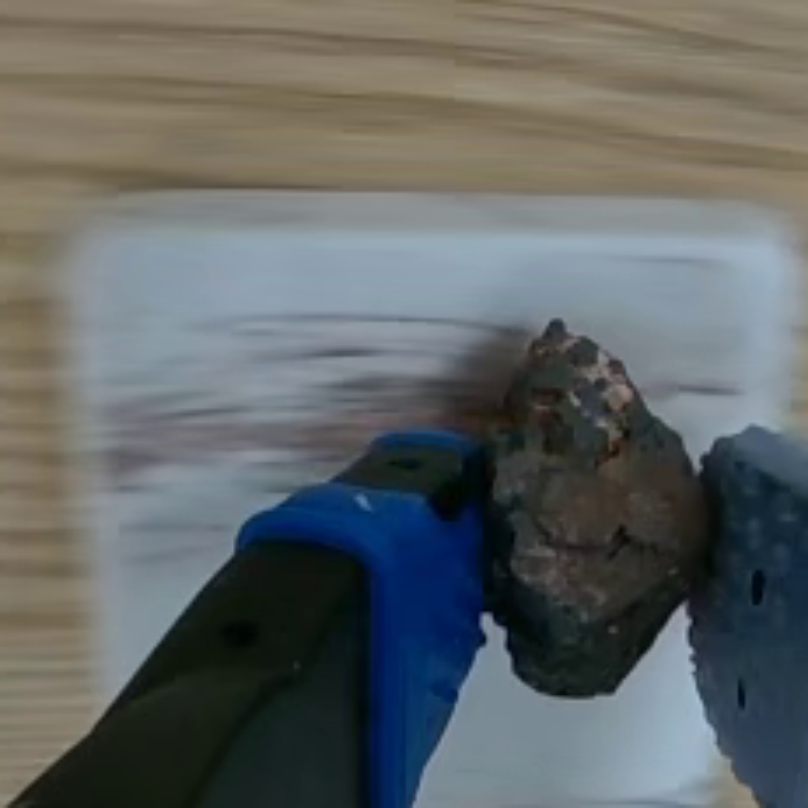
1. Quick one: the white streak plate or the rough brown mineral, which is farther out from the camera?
rough brown mineral
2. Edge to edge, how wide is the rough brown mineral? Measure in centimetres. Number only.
2.3
